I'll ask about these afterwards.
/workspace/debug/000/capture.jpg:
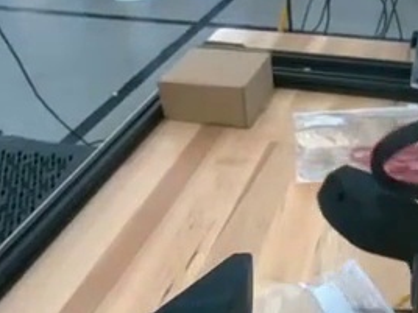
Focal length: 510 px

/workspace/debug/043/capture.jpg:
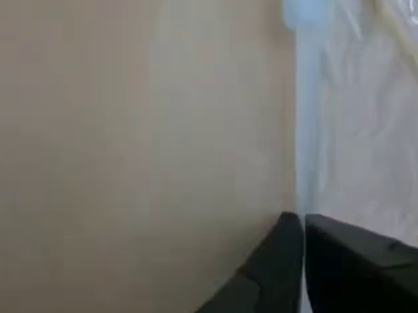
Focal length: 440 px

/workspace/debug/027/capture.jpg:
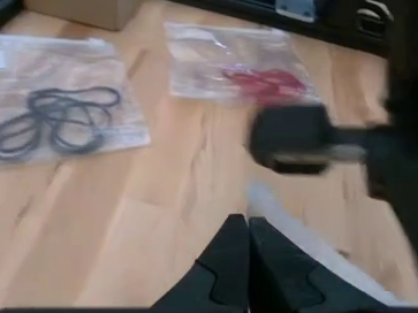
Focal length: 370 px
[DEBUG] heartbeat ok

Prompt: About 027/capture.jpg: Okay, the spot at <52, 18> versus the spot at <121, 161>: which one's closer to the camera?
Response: The spot at <121, 161>

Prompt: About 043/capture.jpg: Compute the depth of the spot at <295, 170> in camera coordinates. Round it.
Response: 4 in

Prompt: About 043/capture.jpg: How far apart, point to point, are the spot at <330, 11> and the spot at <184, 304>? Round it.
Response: 3 in

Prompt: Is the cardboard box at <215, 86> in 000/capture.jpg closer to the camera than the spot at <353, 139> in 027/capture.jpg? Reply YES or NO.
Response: NO

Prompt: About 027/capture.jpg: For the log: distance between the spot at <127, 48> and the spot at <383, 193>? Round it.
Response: 13 in

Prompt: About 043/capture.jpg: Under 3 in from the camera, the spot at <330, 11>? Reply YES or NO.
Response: NO

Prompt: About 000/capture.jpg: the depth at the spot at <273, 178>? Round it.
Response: 20 in

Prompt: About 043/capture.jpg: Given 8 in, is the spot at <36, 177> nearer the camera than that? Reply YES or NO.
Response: YES

